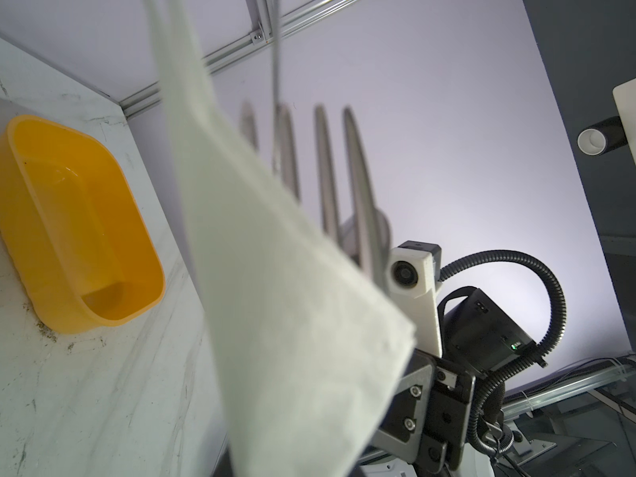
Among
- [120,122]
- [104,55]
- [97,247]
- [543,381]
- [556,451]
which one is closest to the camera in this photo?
[97,247]

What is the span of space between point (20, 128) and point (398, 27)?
73.6cm

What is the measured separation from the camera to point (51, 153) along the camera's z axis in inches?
13.00

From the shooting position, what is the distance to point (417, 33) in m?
0.655

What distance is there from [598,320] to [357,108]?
0.773 m

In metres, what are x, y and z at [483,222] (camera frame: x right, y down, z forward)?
(0.403, -0.038, 0.707)

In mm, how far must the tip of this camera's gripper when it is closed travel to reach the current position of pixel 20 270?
345

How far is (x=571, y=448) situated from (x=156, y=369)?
0.843 meters

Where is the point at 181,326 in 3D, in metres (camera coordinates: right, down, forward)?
(-0.274, 0.164, 0.510)

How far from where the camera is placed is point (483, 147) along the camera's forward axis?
689 millimetres

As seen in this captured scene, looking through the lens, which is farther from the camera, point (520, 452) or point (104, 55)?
point (520, 452)

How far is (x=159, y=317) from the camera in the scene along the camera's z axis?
1.511 feet

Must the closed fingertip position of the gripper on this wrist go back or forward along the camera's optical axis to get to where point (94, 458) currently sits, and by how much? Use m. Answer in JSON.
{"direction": "forward", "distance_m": 0.178}

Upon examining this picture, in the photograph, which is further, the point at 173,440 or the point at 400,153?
the point at 400,153

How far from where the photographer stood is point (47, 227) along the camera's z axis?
0.243 m

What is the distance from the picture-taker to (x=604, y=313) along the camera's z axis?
0.742 metres

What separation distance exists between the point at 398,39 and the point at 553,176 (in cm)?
48.1

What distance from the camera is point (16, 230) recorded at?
24.7 centimetres

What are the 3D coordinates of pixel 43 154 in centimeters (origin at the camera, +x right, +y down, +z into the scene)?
(-36.9, -10.6, 32.3)

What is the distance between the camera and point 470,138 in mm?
685

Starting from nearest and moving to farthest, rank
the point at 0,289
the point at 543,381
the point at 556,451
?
the point at 0,289 → the point at 556,451 → the point at 543,381

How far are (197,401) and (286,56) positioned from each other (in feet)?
2.405

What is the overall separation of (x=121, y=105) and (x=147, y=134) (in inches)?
3.22

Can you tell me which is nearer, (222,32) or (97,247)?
(97,247)

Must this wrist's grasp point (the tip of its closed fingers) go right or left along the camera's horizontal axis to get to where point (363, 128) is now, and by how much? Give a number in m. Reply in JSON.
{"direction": "right", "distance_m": 0.118}

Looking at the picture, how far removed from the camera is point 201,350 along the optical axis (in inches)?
21.71

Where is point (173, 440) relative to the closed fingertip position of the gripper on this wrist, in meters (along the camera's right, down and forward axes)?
(-0.211, 0.238, 0.296)
